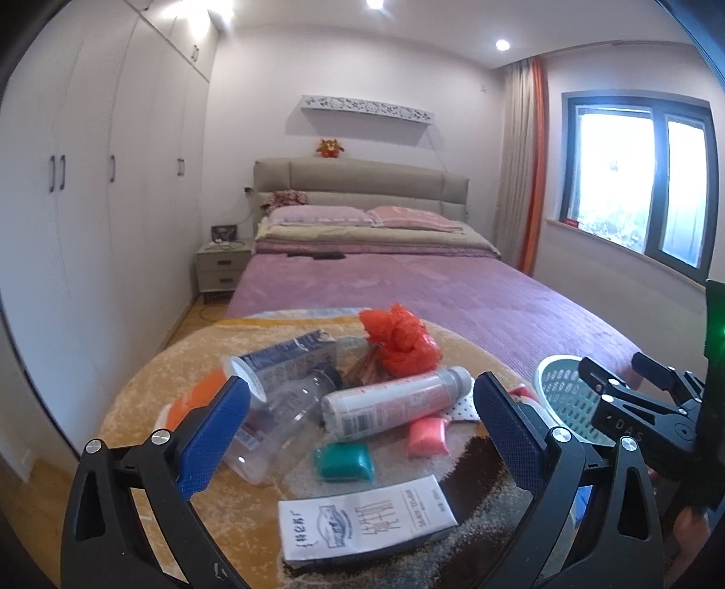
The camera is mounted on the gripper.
The z-distance from the camera to the point at (586,241) is 1594 millimetres.
From the lens, the red crumpled bag located at (401,340) is about 312 millimetres away.
In terms of distance to the camera, between the tan cloth located at (136,398) and the white tissue pack located at (363,517) the larger belongs to the tan cloth.
